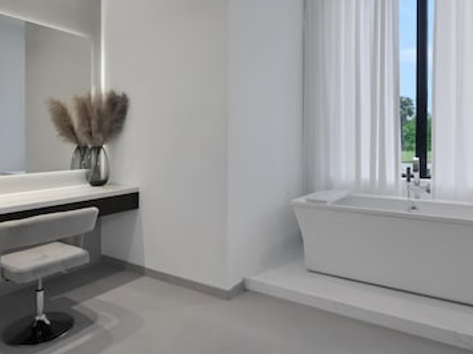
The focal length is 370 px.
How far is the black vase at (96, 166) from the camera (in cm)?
324.6
